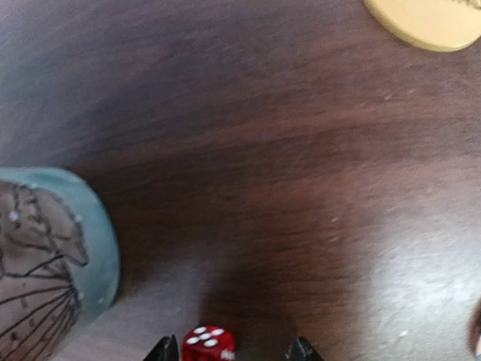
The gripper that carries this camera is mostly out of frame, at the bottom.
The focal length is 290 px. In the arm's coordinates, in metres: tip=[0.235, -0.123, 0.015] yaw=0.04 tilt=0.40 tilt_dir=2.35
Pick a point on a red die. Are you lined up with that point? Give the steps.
Red die: at (208, 348)
Where the gripper would land: (233, 351)
Error right in the image ~ -0.008 m
Error up in the image ~ 0.002 m
Image right, in the arm's axes = (cos(yaw), sin(yaw)) = (cos(0.04), sin(0.04)) = (0.999, 0.040)
Image up, in the arm's axes = (-sin(yaw), cos(yaw)) = (-0.040, 0.999)
Move = error right * image right + error up * image up = -0.008 * (0.999, 0.040) + 0.002 * (-0.040, 0.999) = (-0.008, 0.002) m
New position = tip + move = (0.235, -0.123) + (-0.008, 0.002) = (0.227, -0.121) m
Length of the move = sqrt((-0.008)**2 + 0.002**2) = 0.008 m
Lined up (within 0.02 m)? 0.008 < 0.02, so yes
